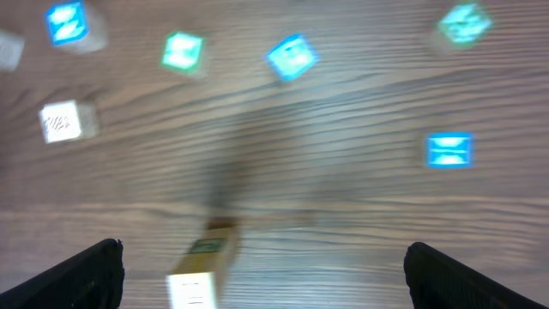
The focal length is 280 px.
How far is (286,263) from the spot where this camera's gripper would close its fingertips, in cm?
20.1

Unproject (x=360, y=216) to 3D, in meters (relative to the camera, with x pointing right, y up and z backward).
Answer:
(0.087, -0.062, -0.272)

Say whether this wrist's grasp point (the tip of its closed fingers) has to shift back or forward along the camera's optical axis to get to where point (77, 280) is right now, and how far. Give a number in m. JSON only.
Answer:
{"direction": "back", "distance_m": 0.027}

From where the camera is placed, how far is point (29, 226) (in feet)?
0.948

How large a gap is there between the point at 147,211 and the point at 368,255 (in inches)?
8.93

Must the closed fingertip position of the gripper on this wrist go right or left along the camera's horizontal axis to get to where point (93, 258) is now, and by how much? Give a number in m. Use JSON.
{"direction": "left", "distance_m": 0.049}

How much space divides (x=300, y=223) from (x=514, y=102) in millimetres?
230

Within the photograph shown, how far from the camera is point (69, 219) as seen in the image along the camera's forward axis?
0.286m

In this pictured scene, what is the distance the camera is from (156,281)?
0.946 ft

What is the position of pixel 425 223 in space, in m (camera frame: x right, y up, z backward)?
(0.150, -0.069, -0.270)

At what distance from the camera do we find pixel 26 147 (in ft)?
0.922

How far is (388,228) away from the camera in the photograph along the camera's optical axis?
27.2 cm

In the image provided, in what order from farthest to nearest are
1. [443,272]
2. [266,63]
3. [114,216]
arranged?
[114,216]
[266,63]
[443,272]

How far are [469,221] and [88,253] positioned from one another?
1.021 feet

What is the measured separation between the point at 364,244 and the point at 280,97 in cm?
16.6

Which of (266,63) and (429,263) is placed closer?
(429,263)

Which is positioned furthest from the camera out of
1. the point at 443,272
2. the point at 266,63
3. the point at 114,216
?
the point at 114,216

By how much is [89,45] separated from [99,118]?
6.9cm

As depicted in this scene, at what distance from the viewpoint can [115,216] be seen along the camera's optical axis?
0.931ft

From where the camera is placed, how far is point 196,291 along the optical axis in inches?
7.52

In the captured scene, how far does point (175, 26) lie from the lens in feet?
0.865

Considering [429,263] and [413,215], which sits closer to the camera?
[429,263]

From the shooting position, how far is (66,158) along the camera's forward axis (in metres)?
0.280

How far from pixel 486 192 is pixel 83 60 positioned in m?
0.412

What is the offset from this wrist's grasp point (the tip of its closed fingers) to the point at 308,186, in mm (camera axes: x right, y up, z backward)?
(36, 2, -177)

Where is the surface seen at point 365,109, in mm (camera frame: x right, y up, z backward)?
(89, 41, -263)

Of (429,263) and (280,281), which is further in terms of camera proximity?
(280,281)
